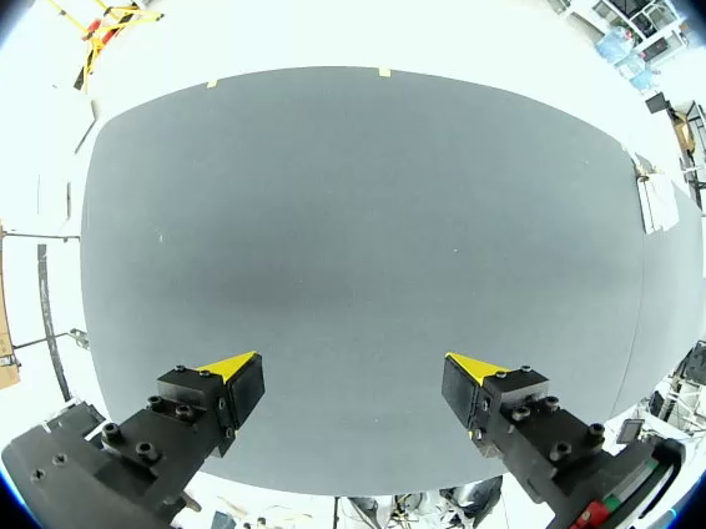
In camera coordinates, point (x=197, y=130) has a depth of 0.31 m.
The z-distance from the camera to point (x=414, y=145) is 0.31 m.
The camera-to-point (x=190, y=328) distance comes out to 0.32 m.
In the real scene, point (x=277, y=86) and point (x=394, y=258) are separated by 0.30 m, point to point.
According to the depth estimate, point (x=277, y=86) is 0.31 m from the camera.
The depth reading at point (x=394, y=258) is 0.32 m.
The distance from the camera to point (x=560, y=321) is 0.31 m.
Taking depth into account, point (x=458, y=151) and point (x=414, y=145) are 0.06 m apart.
